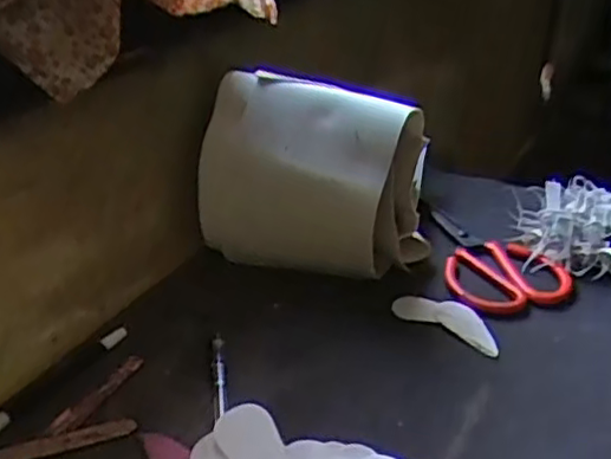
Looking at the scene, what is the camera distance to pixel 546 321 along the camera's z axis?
0.574 m

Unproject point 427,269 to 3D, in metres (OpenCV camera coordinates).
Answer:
(0.106, 0.034, 0.642)

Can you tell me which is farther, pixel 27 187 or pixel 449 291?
pixel 449 291

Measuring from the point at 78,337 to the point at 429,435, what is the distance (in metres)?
0.273

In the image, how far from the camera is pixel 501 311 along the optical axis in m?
0.585

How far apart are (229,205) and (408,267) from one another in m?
0.162

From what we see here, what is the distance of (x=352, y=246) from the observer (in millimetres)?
606

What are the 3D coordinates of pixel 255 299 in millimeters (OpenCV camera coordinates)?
(-41, 58, 604)

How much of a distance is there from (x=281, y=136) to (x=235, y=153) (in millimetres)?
45

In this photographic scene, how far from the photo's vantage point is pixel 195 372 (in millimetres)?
536

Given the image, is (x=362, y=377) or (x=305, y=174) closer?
(x=362, y=377)

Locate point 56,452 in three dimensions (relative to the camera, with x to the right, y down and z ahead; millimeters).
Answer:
(-158, 141, 461)

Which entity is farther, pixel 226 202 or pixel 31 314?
pixel 226 202

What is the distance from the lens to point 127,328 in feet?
1.860

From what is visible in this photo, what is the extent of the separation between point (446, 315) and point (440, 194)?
0.751 ft

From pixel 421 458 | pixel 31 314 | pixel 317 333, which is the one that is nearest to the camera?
pixel 421 458

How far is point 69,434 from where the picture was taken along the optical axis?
0.476m

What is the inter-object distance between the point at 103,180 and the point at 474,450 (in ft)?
1.081

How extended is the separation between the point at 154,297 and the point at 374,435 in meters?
0.224

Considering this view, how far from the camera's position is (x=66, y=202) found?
20.61 inches

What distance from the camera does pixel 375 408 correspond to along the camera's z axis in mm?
490

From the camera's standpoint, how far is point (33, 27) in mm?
446

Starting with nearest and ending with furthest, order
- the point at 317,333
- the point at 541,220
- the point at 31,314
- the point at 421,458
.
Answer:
the point at 421,458 → the point at 31,314 → the point at 317,333 → the point at 541,220
